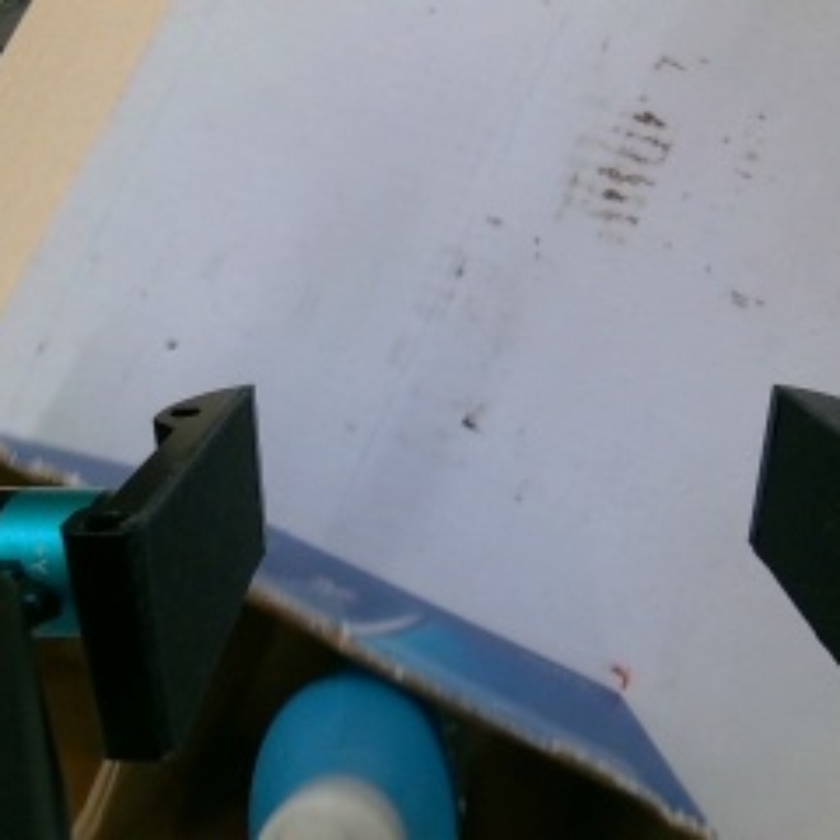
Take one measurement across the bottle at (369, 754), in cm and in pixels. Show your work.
Physical size ≈ 4.8 cm
Opposite edges: (257, 754), (446, 754)
Size in the image = 446 - 257 = 189 px
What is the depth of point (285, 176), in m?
0.392
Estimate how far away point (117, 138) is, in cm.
40.2
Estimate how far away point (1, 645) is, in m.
0.061
